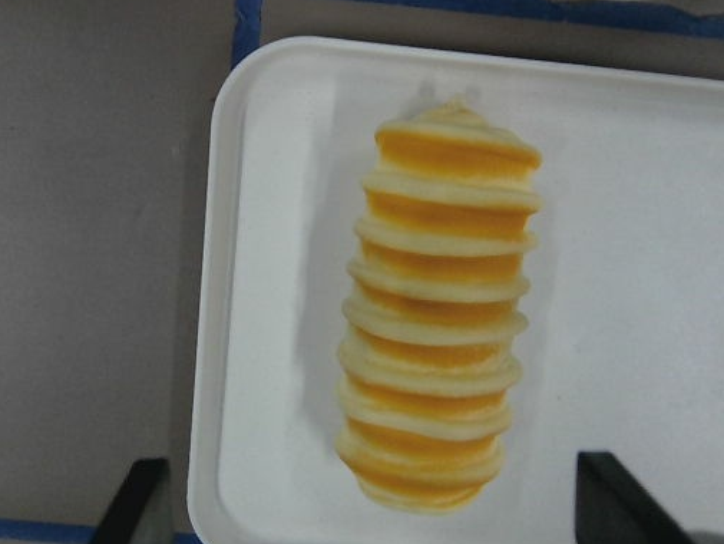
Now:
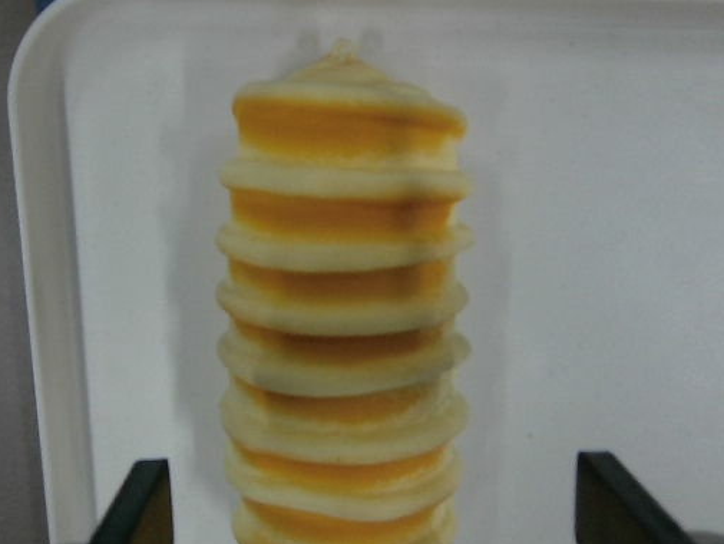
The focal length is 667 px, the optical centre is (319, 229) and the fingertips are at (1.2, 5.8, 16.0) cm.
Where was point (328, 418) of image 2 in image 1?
[428, 361]
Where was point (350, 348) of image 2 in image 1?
[451, 311]
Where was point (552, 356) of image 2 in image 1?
[580, 337]
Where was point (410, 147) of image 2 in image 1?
[506, 173]
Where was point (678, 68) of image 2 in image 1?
[691, 133]
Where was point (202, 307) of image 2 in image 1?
[327, 281]
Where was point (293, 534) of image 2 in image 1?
[390, 448]
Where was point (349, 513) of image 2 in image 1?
[436, 432]
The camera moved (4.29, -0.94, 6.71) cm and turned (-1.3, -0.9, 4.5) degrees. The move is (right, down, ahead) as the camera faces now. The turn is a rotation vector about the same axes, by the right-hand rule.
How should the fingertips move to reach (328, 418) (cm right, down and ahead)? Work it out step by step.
Match in image 1: (428, 361)
Lens distortion: small
Corrected for the turn = (428, 361) rotated by (1.3, 0.9, -4.5) degrees = (448, 336)
Disparity in x = 448 - 328 = 120 px
Pixels from centre = 448 - 319 = 129 px
Depth = (focal length * move right - pixels from centre * move ahead) / disparity = (667 * 4.29 - 129 * 6.71) / 120 = (2861.43 - 865.59) / 120 = 1995.84 / 120 = 16.6 cm
Right of the camera = (x - centre x) * depth / focal length = (328 - 319) * 16.6 / 667 = 0.2 cm
Down from the camera = (y - centre y) * depth / focal length = (418 - 229) * 16.6 / 667 = 4.7 cm
Offset = (right, down, depth) - fingertips = (0.2, 4.7, 16.6) - (1.2, 5.8, 16.0) = (-1.0, -1.1, 0.6) cm
If I closed now, would that point be between the fingertips? maybe
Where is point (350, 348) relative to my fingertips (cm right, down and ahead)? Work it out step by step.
Match in image 1: (451, 311)
Lens distortion: small
Corrected for the turn = (451, 311) rotated by (1.3, 0.9, -4.5) degrees = (467, 285)
Disparity in x = 467 - 350 = 117 px
Pixels from centre = 467 - 319 = 148 px
Depth = (focal length * move right - pixels from centre * move ahead) / disparity = (667 * 4.29 - 148 * 6.71) / 117 = (2861.43 - 993.08) / 117 = 1868.35 / 117 = 16.0 cm
Right of the camera = (x - centre x) * depth / focal length = (350 - 319) * 16.0 / 667 = 0.7 cm
Down from the camera = (y - centre y) * depth / focal length = (348 - 229) * 16.0 / 667 = 2.9 cm
Offset = (right, down, depth) - fingertips = (0.7, 2.9, 16.0) - (1.2, 5.8, 16.0) = (-0.5, -2.9, 0.0) cm
If I closed now, would that point be between the fingertips? no
